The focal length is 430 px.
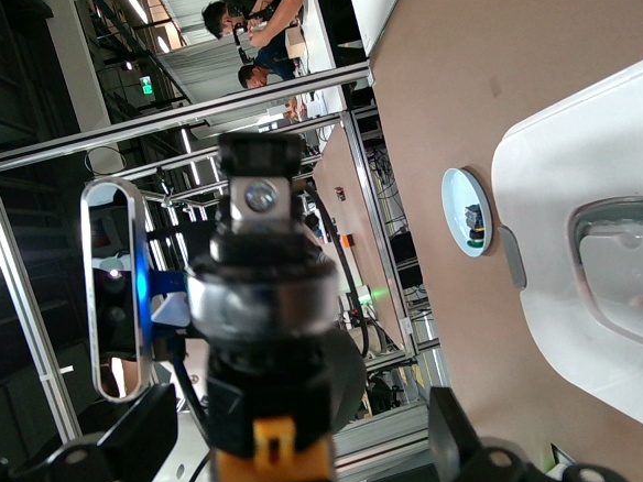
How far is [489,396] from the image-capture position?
41.88 inches

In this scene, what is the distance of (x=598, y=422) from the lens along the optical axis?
24.61 inches

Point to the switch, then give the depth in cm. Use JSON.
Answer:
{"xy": [269, 416], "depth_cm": 20.9}

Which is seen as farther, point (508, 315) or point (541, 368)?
point (508, 315)

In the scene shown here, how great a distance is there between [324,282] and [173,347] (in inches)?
3.55

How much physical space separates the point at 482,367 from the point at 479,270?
11.97 inches

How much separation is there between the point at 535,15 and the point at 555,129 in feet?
1.024

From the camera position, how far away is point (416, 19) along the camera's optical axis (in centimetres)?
85.5

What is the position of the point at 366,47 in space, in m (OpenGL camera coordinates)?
(0.132, 0.570, -1.248)

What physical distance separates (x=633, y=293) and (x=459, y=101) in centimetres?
59.1

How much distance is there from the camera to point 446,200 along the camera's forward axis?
3.023ft

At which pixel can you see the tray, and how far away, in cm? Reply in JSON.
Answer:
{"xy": [597, 173], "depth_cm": 26.7}

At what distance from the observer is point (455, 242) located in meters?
1.002

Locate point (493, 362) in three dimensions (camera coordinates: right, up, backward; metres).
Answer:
(0.400, -0.282, -0.972)

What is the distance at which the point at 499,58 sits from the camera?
61.3 cm

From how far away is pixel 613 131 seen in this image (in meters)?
0.245

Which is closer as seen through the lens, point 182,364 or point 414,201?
point 182,364

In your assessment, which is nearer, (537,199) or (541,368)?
(537,199)

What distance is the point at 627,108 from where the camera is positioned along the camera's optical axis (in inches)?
9.13
